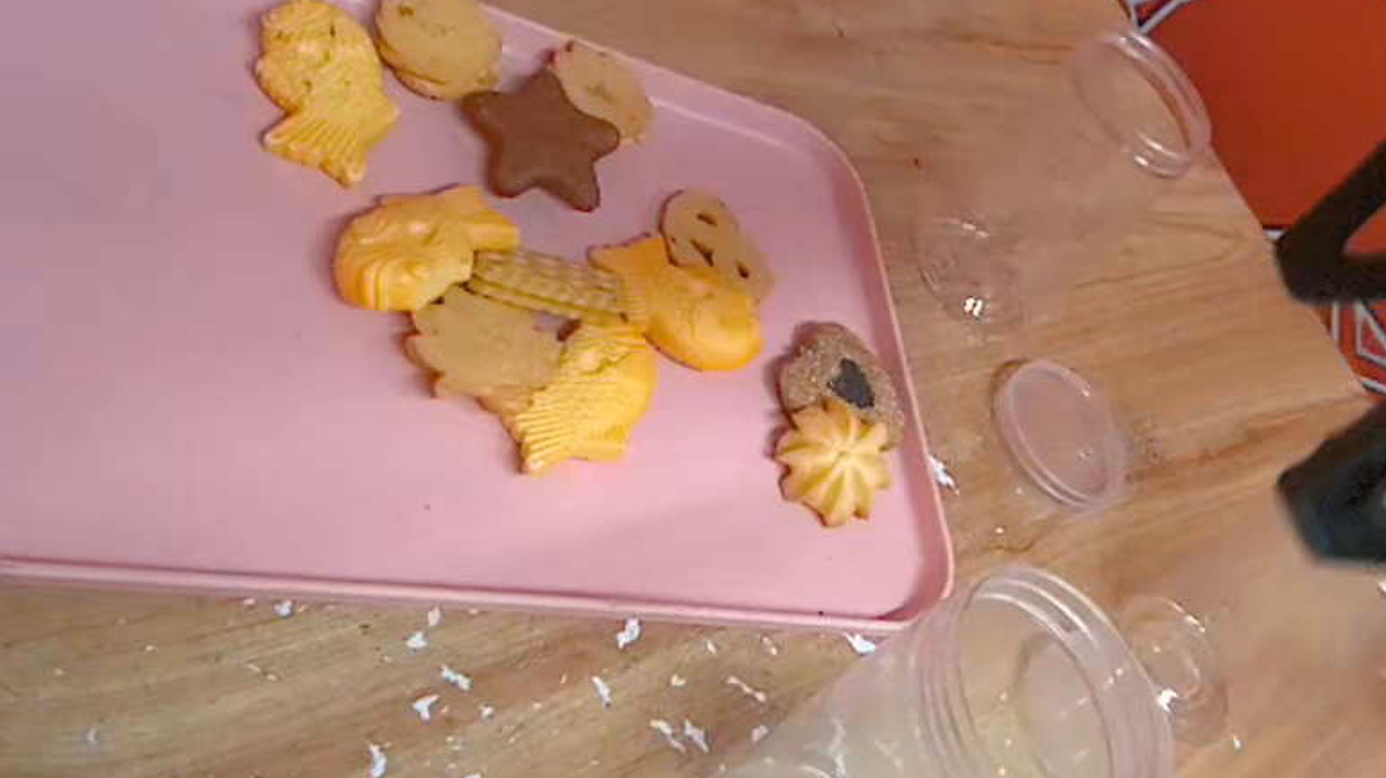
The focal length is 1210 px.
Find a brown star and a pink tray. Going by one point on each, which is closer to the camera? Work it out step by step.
Brown star: at (542, 135), depth ≈ 41.2 cm
Pink tray: at (135, 411), depth ≈ 30.6 cm
Depths: 30.6 < 41.2
Answer: pink tray
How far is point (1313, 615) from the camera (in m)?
0.574
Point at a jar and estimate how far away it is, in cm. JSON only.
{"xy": [972, 762], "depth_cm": 25.5}
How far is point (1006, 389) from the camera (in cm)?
51.4
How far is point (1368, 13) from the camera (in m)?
0.782
